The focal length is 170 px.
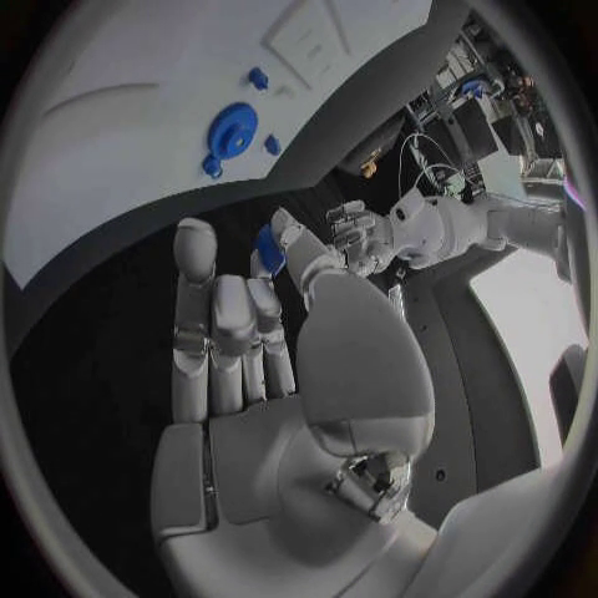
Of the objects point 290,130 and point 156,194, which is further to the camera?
point 290,130

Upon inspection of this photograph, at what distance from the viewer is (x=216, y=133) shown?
0.411 feet

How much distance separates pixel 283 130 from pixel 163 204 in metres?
0.194

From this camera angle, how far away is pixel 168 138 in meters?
0.098

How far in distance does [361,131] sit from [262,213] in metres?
0.683

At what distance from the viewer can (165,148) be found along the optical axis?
102 millimetres

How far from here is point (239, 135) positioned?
13.9cm

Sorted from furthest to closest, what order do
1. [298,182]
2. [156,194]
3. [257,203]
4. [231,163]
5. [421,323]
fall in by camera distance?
1. [421,323]
2. [257,203]
3. [298,182]
4. [231,163]
5. [156,194]

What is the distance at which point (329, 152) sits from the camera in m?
0.436

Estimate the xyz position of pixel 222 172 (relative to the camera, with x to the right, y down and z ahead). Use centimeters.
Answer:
(-8.7, -12.2, 17.1)

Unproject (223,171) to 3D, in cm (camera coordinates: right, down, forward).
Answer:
(-10.2, -14.6, 20.2)

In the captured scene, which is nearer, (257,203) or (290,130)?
(290,130)

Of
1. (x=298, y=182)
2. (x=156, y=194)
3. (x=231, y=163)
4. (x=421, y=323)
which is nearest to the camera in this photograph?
(x=156, y=194)

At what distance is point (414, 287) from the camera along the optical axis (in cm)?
229.4

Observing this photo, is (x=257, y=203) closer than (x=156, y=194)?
No

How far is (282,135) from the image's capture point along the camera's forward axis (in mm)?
221

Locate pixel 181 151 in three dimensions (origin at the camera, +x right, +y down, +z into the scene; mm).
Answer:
(-113, -118, 120)

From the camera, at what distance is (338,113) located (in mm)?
259

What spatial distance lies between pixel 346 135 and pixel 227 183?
14.66 inches

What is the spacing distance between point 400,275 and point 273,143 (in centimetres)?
302.9

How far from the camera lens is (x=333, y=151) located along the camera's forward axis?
0.442 metres

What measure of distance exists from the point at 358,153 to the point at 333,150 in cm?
98.6

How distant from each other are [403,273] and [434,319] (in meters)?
1.003
